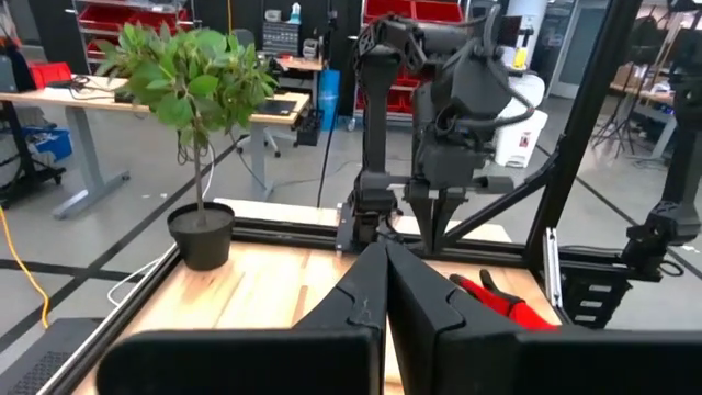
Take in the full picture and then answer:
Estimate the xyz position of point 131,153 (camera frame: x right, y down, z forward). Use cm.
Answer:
(-209.2, -44.7, 330.8)

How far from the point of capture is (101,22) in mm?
4119

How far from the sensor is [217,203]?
28.30 inches

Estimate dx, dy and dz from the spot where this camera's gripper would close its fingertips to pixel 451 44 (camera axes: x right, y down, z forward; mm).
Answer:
(109, -210, 323)

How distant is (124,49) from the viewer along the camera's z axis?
0.51 metres

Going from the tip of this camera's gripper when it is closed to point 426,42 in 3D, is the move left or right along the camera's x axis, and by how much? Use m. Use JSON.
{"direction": "right", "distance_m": 0.078}

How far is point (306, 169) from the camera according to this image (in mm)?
3362

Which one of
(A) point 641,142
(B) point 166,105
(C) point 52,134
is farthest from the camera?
(A) point 641,142

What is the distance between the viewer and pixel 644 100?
4729mm

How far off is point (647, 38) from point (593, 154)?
1.56 meters

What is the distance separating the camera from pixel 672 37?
4.37m

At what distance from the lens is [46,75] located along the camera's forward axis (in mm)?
2074

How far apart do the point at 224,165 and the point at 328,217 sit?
255.7 cm

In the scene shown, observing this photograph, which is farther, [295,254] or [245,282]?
[295,254]

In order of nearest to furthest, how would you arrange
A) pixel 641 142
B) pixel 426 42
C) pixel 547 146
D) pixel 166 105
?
pixel 426 42 < pixel 166 105 < pixel 547 146 < pixel 641 142

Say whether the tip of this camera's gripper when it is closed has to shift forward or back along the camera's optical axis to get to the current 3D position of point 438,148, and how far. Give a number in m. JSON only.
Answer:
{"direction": "forward", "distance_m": 0.284}

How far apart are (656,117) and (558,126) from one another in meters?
1.13

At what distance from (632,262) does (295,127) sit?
170.3 centimetres

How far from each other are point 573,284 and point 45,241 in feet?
8.57

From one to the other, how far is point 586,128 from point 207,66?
0.64 m

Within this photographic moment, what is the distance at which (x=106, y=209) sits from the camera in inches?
95.67

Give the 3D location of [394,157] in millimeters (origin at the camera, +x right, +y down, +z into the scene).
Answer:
(426, -456, 3751)

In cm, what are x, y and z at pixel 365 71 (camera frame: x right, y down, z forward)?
(2.2, -23.8, 65.6)

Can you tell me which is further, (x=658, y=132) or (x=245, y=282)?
(x=658, y=132)

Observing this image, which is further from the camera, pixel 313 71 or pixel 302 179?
pixel 313 71

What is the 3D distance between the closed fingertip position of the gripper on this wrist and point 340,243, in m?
0.65

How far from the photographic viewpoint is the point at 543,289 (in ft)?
2.35
